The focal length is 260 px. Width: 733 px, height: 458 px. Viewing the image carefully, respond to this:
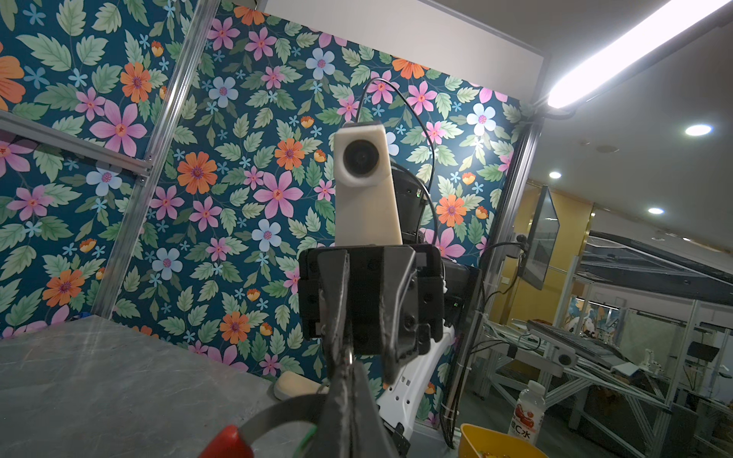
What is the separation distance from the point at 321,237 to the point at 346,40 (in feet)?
1.803

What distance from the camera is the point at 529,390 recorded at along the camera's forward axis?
74.2 centimetres

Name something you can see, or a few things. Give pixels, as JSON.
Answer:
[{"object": "thin grey hoop", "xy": [273, 416]}]

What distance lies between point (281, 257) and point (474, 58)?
0.839m

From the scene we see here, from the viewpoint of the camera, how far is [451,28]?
0.815 metres

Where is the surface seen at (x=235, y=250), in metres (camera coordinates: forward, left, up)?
(0.754, 0.342, -0.052)

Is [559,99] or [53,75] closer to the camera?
[53,75]

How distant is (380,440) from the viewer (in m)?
0.061

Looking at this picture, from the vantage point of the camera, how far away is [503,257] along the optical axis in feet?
2.323

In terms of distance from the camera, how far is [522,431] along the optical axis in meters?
0.708

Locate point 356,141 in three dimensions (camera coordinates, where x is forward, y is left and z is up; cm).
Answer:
(16.2, -0.3, 5.3)

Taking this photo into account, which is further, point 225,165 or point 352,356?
point 225,165

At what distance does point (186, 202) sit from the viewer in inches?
29.76

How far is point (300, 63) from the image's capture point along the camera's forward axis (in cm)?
75.4

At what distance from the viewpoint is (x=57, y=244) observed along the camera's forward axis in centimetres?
58.0

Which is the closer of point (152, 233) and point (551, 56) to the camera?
point (152, 233)

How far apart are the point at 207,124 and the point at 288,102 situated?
24.8 cm

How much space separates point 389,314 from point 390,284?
0.066 ft
